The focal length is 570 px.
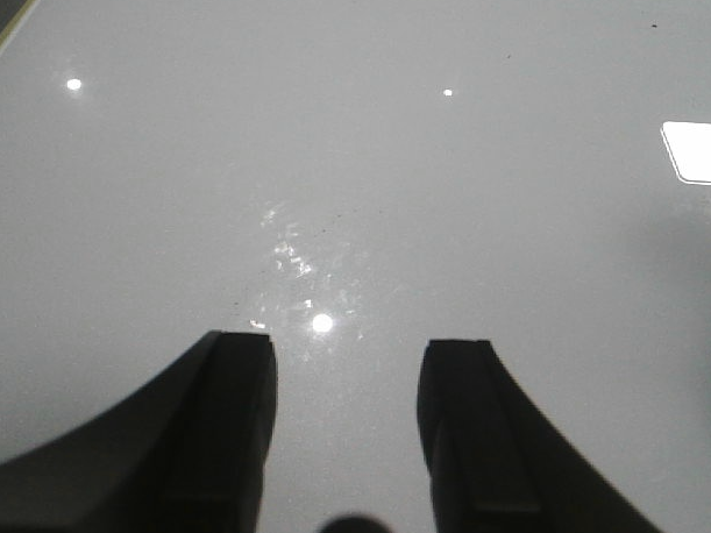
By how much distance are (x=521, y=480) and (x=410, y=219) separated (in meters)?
0.338

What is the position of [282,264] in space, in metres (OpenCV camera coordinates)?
(-0.049, -0.001, 0.383)

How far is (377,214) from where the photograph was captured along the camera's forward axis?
0.412 metres

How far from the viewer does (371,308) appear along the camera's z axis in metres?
0.364

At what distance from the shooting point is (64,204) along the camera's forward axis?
16.18 inches

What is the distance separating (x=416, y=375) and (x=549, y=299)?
4.16 inches

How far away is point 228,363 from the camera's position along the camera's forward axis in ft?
0.348

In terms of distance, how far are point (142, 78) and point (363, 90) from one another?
19.6 centimetres

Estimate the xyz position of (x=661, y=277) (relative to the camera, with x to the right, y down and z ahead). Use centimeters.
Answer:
(20.4, 0.7, 38.5)

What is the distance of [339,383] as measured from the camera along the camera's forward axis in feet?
1.092

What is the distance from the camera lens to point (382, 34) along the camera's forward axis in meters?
0.555

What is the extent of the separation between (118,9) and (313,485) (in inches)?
19.96

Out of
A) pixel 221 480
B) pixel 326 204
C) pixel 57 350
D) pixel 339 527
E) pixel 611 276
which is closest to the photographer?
pixel 221 480

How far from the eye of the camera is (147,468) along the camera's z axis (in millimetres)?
74

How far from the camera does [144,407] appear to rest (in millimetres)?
87

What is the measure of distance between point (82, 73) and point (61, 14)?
0.110 metres

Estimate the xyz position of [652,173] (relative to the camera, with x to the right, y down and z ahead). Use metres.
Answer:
(0.230, -0.072, 0.444)

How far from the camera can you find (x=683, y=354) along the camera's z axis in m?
0.351

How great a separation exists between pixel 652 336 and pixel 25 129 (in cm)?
48.5

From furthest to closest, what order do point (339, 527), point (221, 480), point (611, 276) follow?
point (611, 276), point (339, 527), point (221, 480)

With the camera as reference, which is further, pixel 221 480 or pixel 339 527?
pixel 339 527

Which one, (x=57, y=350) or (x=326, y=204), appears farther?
(x=326, y=204)

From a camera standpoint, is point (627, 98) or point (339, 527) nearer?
point (339, 527)
